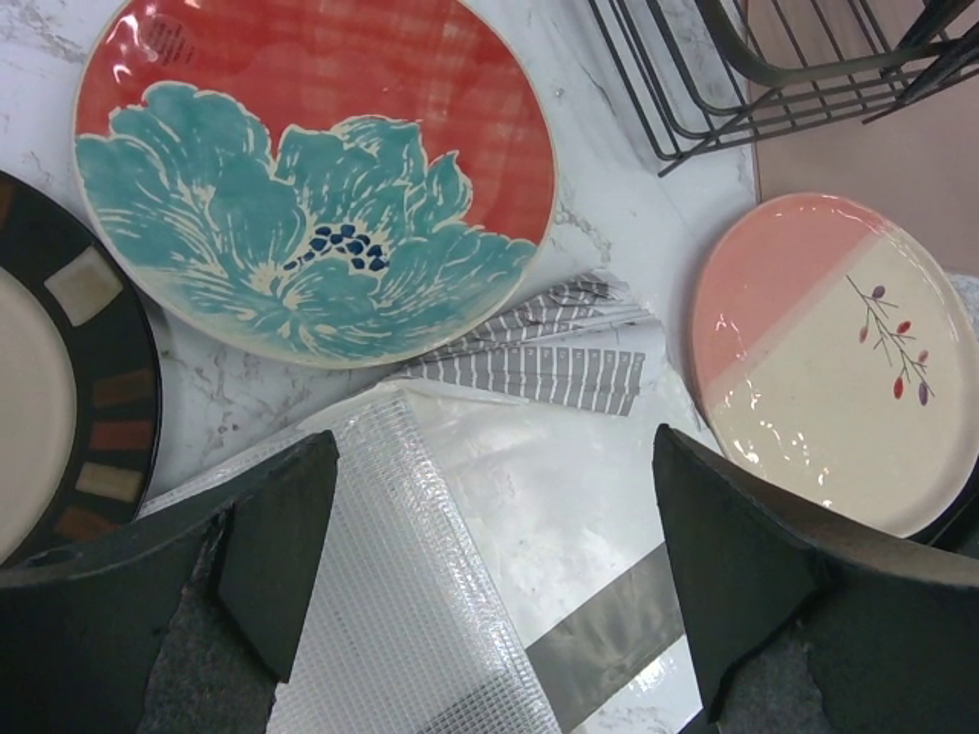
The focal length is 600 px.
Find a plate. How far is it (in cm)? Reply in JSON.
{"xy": [321, 176], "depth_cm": 29.1}
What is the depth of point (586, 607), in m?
0.281
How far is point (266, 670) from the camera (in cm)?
10.4
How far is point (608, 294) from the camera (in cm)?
30.3
